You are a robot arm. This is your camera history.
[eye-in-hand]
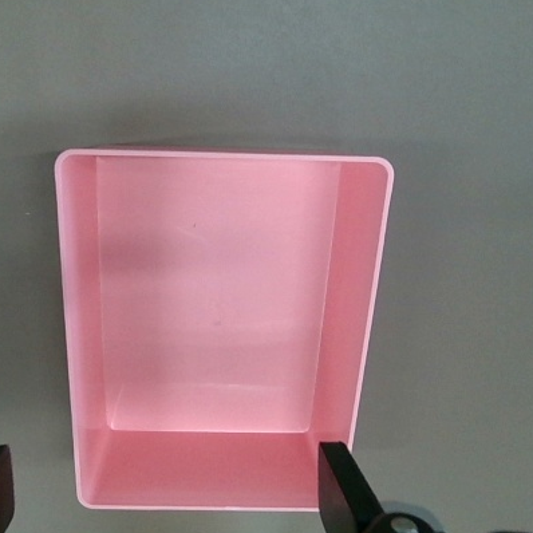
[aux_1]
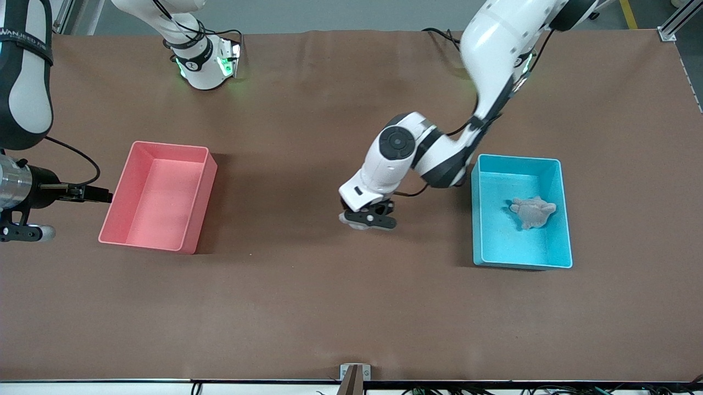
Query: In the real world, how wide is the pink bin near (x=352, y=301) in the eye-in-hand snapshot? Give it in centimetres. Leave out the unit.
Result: 24.1
